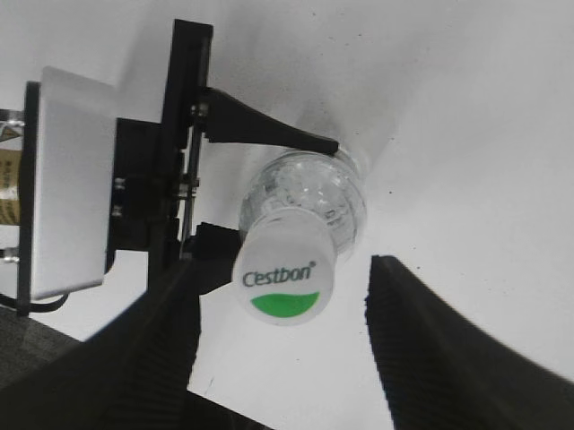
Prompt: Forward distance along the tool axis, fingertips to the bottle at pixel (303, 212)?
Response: ~3.2 cm.

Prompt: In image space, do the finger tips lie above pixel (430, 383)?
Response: Yes.

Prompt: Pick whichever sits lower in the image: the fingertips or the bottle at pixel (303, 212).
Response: The fingertips.

